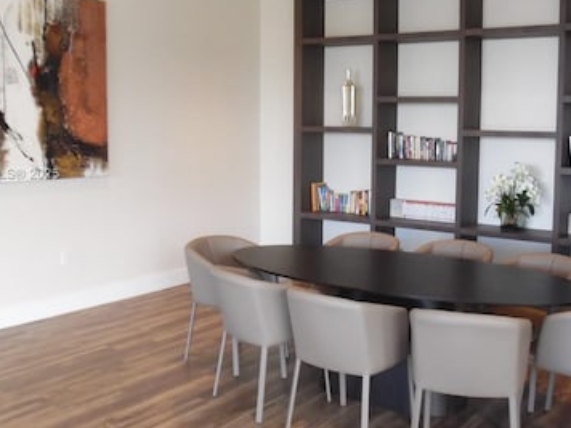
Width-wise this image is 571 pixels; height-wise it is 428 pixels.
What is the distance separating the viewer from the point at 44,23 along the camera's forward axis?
546 centimetres

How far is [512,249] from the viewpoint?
19.1ft

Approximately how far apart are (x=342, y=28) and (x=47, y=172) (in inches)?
121

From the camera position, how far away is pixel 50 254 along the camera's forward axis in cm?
576

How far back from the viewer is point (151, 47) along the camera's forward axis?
6.34 meters

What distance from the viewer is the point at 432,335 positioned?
306 cm

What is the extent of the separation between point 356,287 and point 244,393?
3.44 feet

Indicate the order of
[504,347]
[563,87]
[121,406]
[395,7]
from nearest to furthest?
[504,347] < [121,406] < [563,87] < [395,7]

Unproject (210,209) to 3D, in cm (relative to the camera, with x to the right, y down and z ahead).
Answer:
(-72, -5, 711)

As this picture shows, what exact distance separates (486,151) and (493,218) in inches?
23.3

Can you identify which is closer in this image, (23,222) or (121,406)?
(121,406)

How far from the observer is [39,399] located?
417cm

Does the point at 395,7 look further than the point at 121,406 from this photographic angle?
Yes

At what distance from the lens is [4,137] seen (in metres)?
5.31

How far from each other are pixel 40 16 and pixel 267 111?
265 cm

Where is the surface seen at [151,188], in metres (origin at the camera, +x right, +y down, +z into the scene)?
(-1.18, -0.24, 6.48)

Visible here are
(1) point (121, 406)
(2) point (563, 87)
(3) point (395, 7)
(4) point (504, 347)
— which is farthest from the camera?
(3) point (395, 7)

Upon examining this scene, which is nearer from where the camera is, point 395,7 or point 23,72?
point 23,72

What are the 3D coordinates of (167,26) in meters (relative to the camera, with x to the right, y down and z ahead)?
(-1.05, -1.70, 6.45)

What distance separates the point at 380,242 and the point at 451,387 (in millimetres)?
1939

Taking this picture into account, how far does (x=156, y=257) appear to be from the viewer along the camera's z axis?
660 cm

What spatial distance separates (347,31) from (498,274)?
3.71m

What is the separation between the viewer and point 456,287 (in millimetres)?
3535
